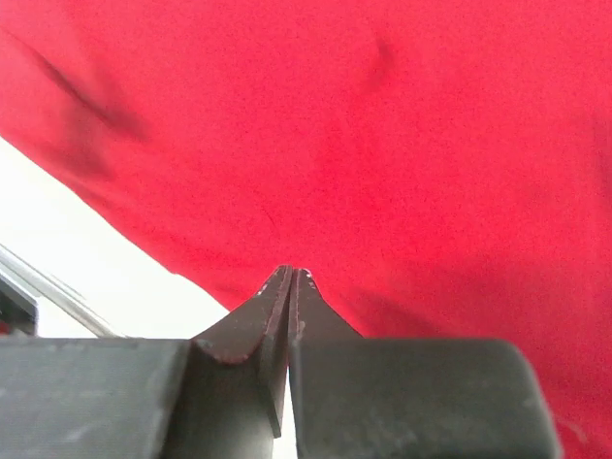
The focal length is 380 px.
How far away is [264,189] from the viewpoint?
0.21 meters

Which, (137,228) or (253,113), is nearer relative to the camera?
(253,113)

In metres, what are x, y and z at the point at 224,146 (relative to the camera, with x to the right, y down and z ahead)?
(-0.050, -0.051, 0.232)

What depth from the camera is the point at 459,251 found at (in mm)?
167

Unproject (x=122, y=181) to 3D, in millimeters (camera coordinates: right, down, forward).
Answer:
(-145, -37, 300)

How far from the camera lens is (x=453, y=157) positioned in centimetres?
16.4

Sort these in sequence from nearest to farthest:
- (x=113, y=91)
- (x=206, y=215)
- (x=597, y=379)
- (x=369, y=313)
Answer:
(x=597, y=379) → (x=369, y=313) → (x=206, y=215) → (x=113, y=91)

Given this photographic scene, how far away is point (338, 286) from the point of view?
0.20 m

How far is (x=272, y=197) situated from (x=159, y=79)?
138 millimetres

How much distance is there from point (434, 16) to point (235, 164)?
12.8 cm

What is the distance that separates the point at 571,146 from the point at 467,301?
75 mm

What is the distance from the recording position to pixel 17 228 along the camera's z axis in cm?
41.0

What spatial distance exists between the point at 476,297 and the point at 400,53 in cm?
11.4

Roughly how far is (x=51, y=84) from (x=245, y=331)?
36.3 cm

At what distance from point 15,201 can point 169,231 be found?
0.846ft

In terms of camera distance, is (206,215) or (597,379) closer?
(597,379)

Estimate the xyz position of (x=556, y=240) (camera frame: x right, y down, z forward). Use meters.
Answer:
(0.100, 0.004, 0.149)

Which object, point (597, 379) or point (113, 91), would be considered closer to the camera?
point (597, 379)

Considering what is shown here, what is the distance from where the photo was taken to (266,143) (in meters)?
0.21

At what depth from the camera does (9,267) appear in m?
0.42

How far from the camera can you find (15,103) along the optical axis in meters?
0.37

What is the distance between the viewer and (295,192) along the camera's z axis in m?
0.20

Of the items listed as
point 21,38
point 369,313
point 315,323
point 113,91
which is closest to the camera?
point 315,323
